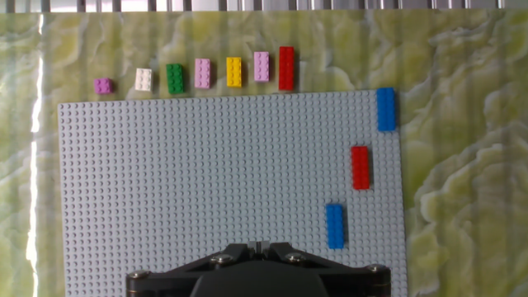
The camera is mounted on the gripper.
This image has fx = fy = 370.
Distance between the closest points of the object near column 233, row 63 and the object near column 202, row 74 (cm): 1.8
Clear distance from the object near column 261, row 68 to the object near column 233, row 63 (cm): 1.5
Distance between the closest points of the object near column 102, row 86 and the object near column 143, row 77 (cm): 2.7
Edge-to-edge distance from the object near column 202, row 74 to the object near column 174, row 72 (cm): 1.3
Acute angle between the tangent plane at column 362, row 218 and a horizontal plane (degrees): 1
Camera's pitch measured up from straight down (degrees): 1
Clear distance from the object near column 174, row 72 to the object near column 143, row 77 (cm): 1.6
